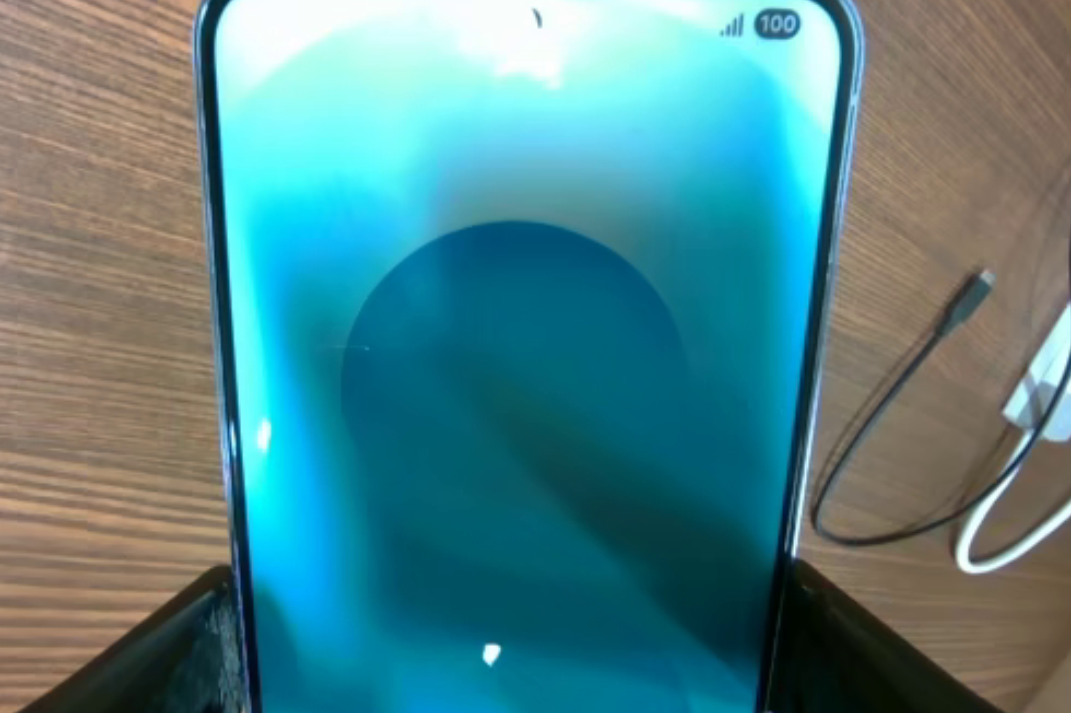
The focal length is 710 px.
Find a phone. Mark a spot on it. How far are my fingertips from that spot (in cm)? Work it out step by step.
Where the fingertips would meet: at (501, 604), depth ≈ 9.5 cm
Phone: at (523, 145), depth ≈ 7.3 cm
Forward = object depth − fingertip depth = 7.3 − 9.5 = -2.2 cm
Right of the fingertips ≈ 0.2 cm
Down from the fingertips ≈ -5.5 cm
Total distance = √(forward² + right² + down²) = √((-2.2)² + 0.2² + (-5.5)²) = 5.9 cm
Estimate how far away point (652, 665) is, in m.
0.087
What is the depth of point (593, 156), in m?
0.073
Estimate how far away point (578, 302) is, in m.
0.077
